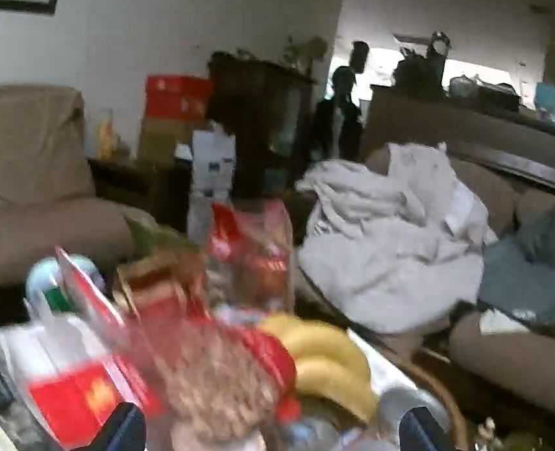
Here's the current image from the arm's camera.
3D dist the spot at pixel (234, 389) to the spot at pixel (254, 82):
85.5in
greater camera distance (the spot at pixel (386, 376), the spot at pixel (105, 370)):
the spot at pixel (386, 376)
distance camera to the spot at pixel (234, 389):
13.5in
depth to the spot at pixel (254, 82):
89.2in
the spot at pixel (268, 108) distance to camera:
96.7in
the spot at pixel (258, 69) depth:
89.5in
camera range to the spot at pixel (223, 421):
12.4in
